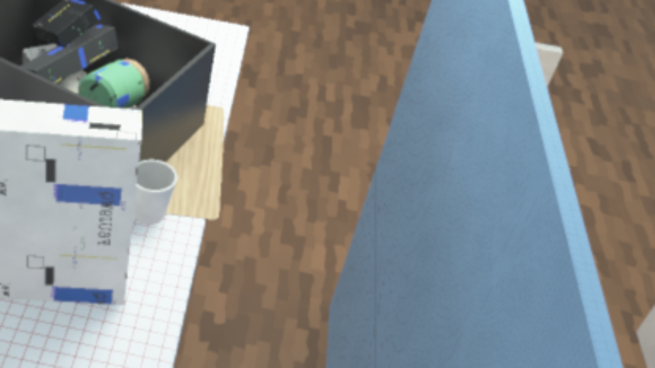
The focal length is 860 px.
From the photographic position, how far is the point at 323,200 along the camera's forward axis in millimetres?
2644

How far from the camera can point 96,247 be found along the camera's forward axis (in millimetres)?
1082

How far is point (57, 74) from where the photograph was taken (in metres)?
1.313

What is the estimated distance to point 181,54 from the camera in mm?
1416

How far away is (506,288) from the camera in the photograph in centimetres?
98.6

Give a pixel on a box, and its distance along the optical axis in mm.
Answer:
(55, 200), 1018 mm

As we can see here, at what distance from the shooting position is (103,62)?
1498mm

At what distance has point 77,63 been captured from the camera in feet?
4.430

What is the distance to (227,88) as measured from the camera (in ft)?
5.213

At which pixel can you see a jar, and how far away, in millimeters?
(115, 85), 1273 millimeters
